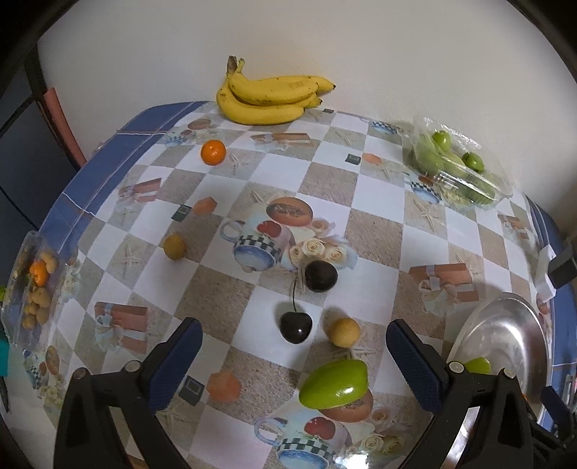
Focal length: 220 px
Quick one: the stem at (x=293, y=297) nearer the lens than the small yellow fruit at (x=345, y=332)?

no

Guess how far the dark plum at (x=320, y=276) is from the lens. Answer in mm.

187 mm, roughly.

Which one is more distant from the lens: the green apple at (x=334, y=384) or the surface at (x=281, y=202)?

That's the surface at (x=281, y=202).

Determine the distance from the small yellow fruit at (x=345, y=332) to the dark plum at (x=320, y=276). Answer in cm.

Around 5.2 cm.

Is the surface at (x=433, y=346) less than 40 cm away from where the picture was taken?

yes

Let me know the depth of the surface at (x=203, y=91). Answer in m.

The depth is 0.404 m.

